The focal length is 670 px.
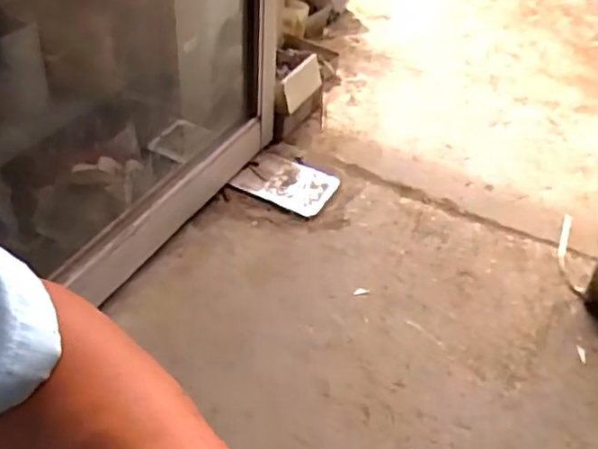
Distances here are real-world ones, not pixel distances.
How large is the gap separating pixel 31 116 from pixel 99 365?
2.470ft

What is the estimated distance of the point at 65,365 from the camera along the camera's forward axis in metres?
0.337

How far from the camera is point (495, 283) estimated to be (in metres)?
1.189

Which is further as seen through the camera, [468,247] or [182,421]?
[468,247]

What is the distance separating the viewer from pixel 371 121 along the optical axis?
61.04 inches

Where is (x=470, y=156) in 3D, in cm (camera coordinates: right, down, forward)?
(37.4, -15.0, 147.2)

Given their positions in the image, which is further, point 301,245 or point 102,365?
point 301,245

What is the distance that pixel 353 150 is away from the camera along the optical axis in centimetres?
147.0

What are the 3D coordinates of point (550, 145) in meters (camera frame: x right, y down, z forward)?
(0.554, -0.175, 1.489)

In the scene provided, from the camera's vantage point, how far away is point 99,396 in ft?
1.082

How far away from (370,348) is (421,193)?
40.4 centimetres

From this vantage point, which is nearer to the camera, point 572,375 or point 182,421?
point 182,421

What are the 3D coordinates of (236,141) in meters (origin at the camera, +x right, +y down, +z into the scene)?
(-0.121, -0.162, 1.305)

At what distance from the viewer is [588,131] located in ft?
5.129

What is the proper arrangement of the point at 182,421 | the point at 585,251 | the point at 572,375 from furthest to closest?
1. the point at 585,251
2. the point at 572,375
3. the point at 182,421

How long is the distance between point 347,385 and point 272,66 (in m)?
0.680

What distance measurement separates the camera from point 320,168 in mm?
1406

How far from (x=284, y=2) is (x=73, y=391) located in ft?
5.925

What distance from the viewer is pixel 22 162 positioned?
3.308 ft

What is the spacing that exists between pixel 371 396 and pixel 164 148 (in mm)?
725

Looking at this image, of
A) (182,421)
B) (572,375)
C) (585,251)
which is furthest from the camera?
(585,251)

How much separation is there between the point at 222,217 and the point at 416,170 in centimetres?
43.7

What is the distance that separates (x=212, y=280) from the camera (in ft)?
3.868
